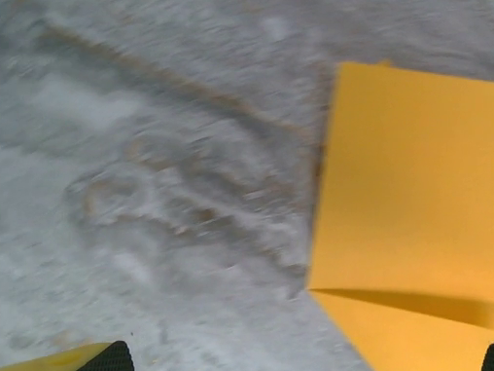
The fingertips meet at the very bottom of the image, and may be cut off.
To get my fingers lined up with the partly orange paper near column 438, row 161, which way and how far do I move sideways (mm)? 59 mm right
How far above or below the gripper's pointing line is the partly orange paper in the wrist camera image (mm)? 22 mm up
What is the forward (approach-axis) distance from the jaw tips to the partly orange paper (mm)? 97 mm
